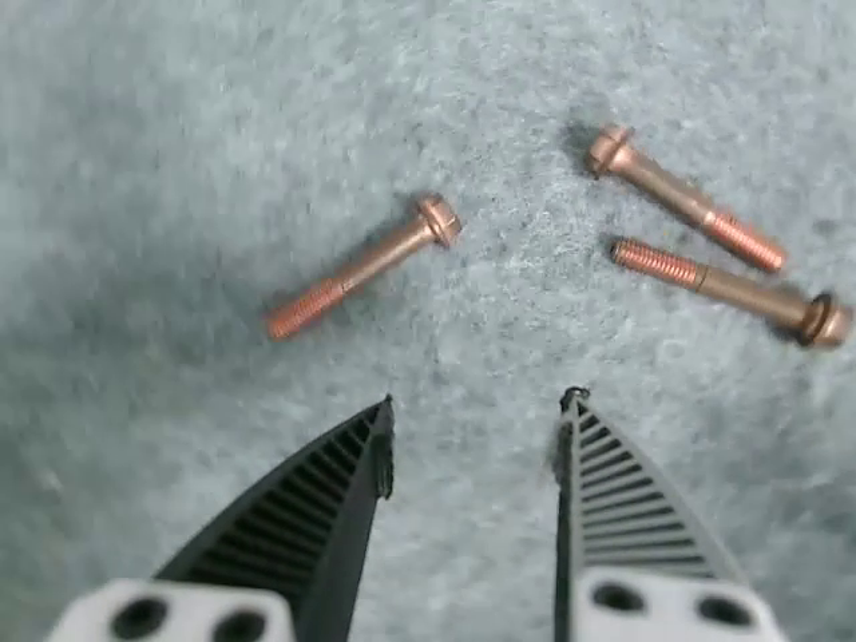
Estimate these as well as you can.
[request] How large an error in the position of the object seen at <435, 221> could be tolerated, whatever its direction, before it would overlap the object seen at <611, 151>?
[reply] 1.9 inches
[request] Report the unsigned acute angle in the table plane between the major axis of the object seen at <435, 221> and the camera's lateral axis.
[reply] 35 degrees
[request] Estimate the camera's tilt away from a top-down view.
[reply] 10 degrees
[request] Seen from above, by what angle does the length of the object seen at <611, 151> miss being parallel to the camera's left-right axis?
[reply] 32 degrees
